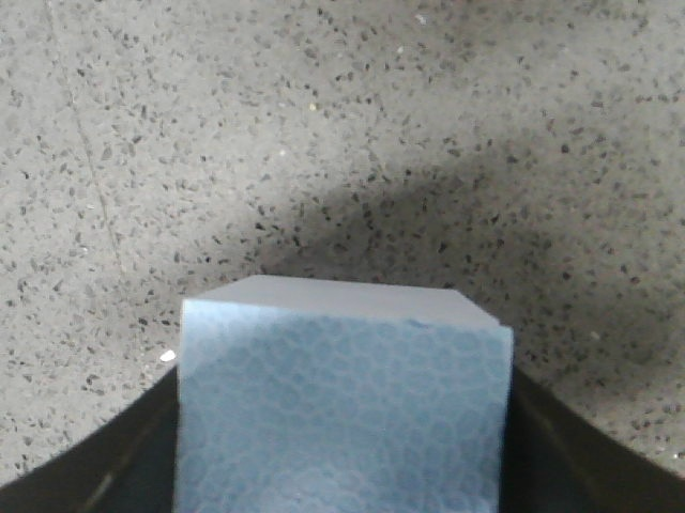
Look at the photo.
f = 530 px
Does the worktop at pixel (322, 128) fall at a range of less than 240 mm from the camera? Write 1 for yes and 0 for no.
1
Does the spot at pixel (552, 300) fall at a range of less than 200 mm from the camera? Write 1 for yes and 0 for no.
1
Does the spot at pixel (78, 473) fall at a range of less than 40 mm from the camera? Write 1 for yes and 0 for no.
0
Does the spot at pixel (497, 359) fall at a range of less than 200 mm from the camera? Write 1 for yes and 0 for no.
1
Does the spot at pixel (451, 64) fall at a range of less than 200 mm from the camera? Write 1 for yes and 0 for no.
1
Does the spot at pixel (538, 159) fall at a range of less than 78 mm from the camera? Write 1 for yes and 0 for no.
0
